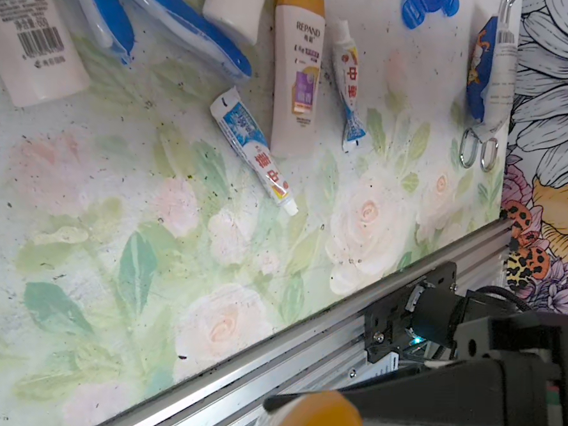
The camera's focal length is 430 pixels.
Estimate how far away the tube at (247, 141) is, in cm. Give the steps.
True size: about 10.2 cm
Edge pixels: (220, 95), (292, 215)
Size in the image = sqrt((292 - 220)^2 + (215 - 95)^2) = 140 px
Depth = focal length * true size / size in the image = 430 * 10.2 / 140 = 31.3 cm
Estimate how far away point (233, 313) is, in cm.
35.7
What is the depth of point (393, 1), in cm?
42.1
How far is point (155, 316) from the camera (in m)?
0.307
